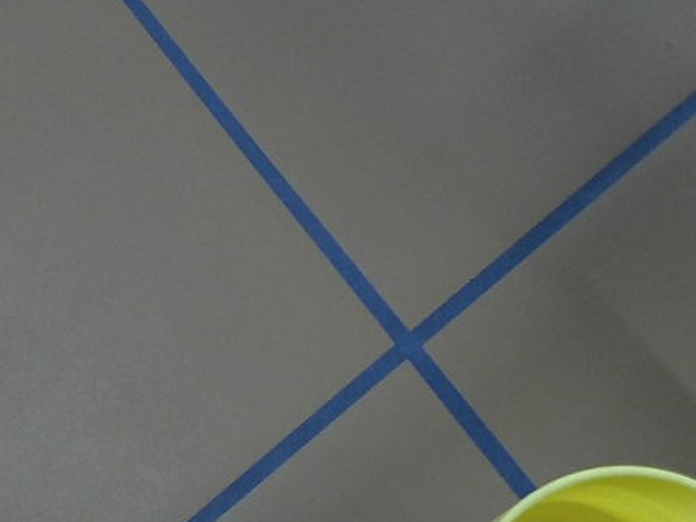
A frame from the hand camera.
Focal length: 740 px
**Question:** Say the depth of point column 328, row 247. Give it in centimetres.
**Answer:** 40.2 centimetres

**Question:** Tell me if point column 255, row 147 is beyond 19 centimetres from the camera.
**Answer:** Yes

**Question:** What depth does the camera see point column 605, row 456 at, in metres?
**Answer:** 0.338 metres

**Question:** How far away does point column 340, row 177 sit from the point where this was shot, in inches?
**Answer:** 16.1 inches

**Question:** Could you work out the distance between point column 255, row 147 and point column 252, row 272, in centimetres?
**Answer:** 7.4 centimetres

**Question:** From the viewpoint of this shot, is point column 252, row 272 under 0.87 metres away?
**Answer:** Yes

